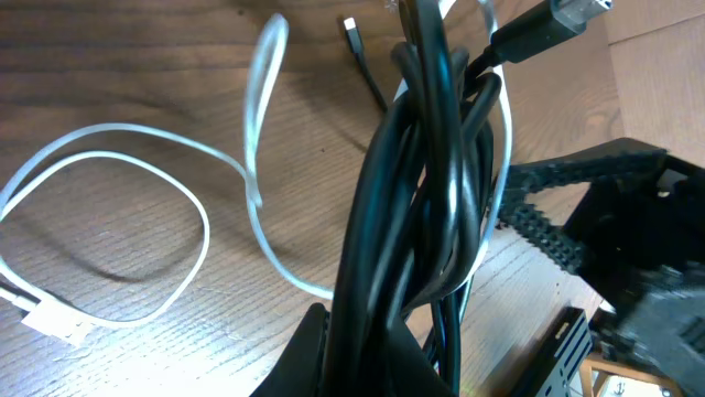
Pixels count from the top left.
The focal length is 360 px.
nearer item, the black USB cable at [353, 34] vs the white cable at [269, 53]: the white cable
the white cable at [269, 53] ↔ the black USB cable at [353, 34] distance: 7.5 cm
